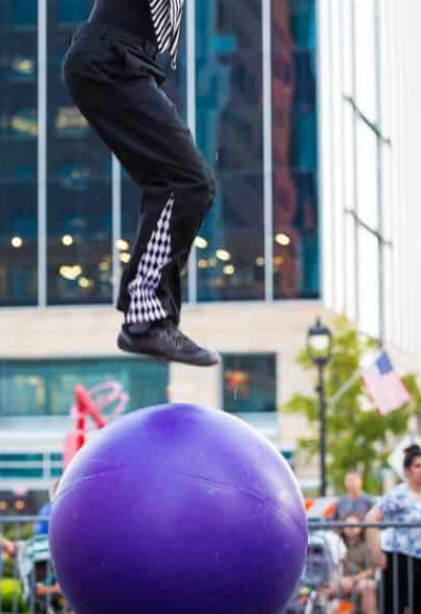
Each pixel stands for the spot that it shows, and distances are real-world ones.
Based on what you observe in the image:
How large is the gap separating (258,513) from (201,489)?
249 millimetres

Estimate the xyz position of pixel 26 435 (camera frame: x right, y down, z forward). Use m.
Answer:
(-5.57, 3.88, 52.00)

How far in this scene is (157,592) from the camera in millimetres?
6133

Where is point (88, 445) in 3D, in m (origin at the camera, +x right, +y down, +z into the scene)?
(-0.46, 0.53, 6.53)

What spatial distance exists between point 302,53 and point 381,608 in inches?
1502

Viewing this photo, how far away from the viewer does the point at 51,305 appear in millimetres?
52354

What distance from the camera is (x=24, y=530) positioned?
17.6m

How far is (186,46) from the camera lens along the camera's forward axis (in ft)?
166

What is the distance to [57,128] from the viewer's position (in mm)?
52328

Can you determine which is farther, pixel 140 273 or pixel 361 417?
pixel 361 417

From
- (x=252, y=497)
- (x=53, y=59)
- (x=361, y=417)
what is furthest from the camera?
(x=53, y=59)

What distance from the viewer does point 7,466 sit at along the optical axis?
170 feet

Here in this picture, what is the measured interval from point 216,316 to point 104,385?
203 inches

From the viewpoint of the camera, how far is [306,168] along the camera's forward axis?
50.2 meters

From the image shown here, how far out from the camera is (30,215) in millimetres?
51924

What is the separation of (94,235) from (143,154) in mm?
44510

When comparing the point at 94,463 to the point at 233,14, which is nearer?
the point at 94,463

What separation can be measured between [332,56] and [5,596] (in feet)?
108

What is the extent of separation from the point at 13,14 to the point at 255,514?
4773 cm

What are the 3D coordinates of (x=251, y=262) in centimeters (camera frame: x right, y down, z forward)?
(123, -132, 5098)

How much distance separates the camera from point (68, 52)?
7.02m

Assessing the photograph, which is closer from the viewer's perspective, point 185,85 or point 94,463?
point 94,463

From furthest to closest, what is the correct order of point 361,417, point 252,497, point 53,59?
point 53,59, point 361,417, point 252,497
